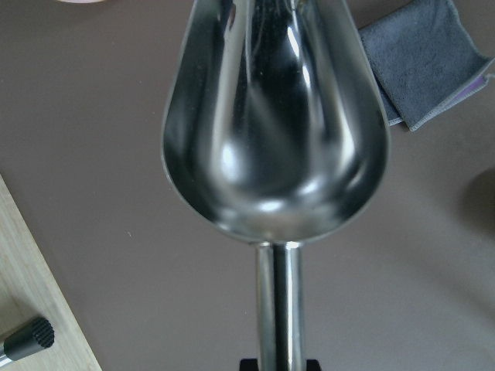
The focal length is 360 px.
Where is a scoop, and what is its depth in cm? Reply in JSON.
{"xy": [275, 131], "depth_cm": 12.1}
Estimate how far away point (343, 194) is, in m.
0.128
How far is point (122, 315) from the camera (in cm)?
39.2
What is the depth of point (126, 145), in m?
0.392
